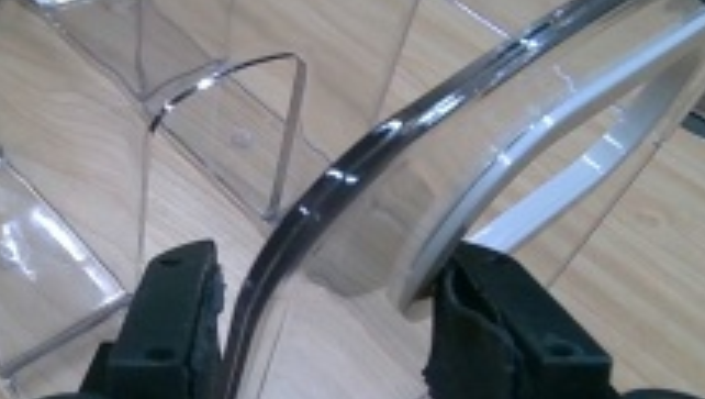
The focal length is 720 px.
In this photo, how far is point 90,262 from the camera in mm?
223

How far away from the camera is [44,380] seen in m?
0.19

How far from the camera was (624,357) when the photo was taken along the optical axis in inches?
9.73

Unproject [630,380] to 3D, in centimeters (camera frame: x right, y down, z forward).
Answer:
(9.0, 5.9, 24.1)

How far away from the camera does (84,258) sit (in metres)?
0.22

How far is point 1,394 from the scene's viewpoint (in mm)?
184

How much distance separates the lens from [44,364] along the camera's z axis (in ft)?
0.64

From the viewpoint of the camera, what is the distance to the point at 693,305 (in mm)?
272

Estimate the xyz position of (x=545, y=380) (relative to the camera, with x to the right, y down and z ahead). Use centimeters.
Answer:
(1.9, 1.8, 7.3)

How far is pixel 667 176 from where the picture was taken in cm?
32.3

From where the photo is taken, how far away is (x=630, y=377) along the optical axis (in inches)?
9.52

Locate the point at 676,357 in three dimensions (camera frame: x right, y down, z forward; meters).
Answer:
(0.109, 0.054, 0.253)
